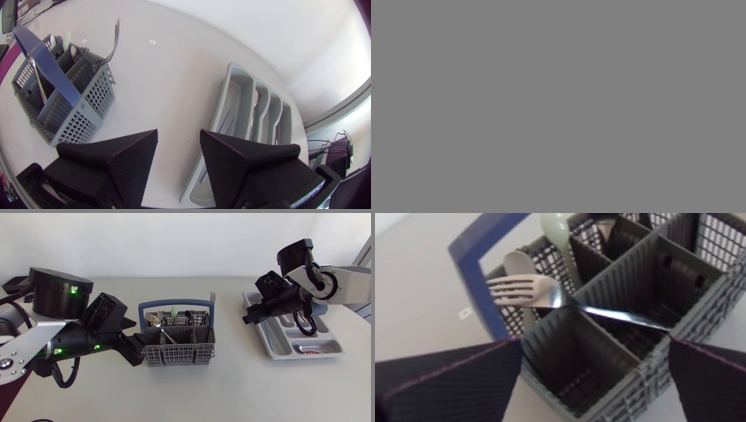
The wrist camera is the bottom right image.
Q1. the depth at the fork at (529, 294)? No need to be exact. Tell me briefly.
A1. Looking through the camera, the fork at (529, 294) is about 20 centimeters away.

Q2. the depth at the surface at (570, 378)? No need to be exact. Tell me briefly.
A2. Looking through the camera, the surface at (570, 378) is about 29 centimeters away.

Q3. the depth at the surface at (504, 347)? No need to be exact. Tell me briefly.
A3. Looking through the camera, the surface at (504, 347) is about 9 centimeters away.

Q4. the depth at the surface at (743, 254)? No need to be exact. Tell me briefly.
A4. Looking through the camera, the surface at (743, 254) is about 21 centimeters away.

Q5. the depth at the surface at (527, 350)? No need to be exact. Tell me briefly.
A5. Looking through the camera, the surface at (527, 350) is about 22 centimeters away.

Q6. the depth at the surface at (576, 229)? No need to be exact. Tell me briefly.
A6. Looking through the camera, the surface at (576, 229) is about 28 centimeters away.

